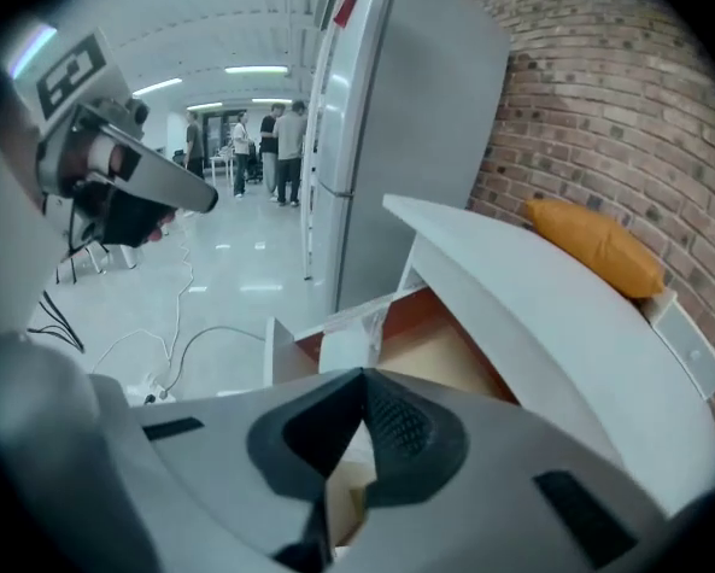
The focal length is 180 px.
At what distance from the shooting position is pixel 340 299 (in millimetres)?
764

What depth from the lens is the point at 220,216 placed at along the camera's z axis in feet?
7.04

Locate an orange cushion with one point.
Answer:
(593,247)

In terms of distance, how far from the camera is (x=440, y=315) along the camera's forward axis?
0.35 m

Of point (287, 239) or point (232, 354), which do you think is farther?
point (287, 239)

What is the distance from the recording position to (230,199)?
2.72 meters

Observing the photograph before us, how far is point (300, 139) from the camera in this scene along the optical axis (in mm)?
2049

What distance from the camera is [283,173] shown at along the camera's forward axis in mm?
2358

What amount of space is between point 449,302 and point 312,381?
0.17m

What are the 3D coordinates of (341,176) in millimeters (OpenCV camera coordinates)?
(-45, -300, 448)

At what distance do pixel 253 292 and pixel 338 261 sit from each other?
2.956 ft

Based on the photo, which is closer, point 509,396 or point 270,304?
point 509,396

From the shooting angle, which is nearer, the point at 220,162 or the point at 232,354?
the point at 232,354

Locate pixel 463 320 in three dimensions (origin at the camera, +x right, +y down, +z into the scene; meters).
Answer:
(0.113, 0.037, 0.176)

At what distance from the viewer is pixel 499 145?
48.2cm

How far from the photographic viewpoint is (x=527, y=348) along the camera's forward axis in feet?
0.35

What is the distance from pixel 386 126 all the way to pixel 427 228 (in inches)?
17.70

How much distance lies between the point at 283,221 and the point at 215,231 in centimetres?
85.9
